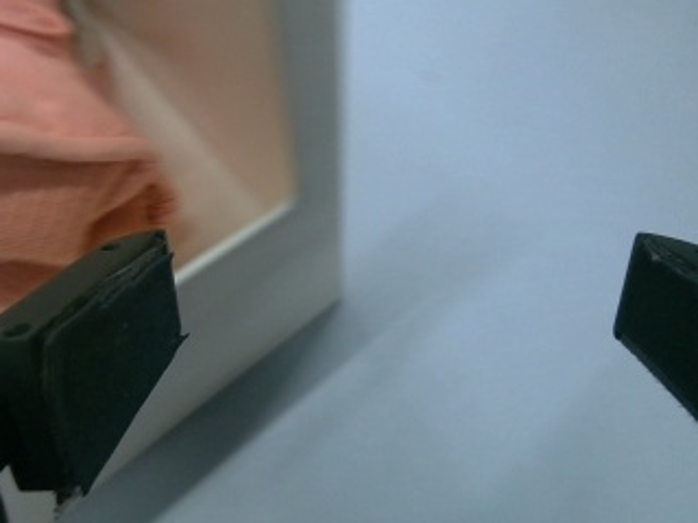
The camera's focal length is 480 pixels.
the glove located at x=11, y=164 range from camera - 5.0 inches.
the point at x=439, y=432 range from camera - 7.1 inches.
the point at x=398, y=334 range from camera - 7.7 inches.
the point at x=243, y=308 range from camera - 5.8 inches.
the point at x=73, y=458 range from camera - 2.6 inches.
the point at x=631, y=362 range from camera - 7.5 inches.
